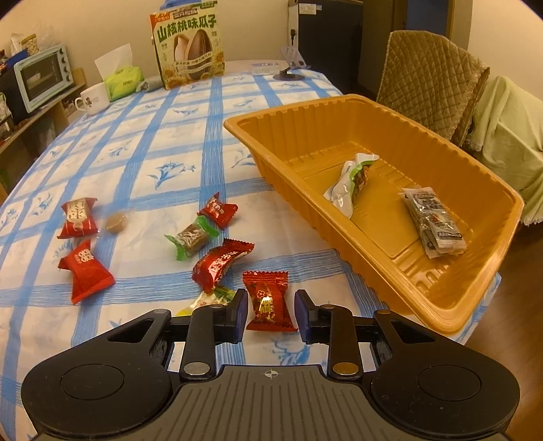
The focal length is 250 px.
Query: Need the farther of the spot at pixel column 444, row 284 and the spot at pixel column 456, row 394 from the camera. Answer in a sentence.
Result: The spot at pixel column 444, row 284 is deeper.
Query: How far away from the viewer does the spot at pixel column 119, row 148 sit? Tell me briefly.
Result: Around 36.8 centimeters.
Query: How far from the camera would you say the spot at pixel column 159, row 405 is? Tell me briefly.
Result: Depth: 4.1 centimeters.
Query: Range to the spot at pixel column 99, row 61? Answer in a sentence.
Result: I'd say 52.0 centimeters.
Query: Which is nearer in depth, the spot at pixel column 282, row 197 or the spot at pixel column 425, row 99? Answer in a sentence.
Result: It looks like the spot at pixel column 282, row 197 is nearer.
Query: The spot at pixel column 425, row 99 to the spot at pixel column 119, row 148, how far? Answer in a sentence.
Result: My estimate is 86.0 centimeters.
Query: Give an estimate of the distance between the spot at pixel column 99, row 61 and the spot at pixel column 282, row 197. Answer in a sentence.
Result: They're about 79.7 centimeters apart.
